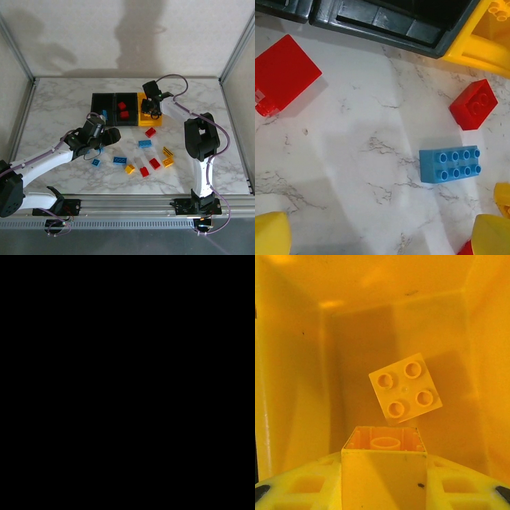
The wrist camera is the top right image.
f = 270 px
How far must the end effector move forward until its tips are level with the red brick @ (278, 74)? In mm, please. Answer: Roughly 92 mm ahead of the tips.
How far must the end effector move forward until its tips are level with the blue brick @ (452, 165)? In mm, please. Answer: Roughly 145 mm ahead of the tips.
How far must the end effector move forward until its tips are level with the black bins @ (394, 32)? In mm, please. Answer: Roughly 153 mm ahead of the tips.
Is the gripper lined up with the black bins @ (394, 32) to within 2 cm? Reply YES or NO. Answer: NO.
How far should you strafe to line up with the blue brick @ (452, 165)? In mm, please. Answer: 66 mm right, roughly.
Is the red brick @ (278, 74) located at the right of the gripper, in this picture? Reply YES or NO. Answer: NO.
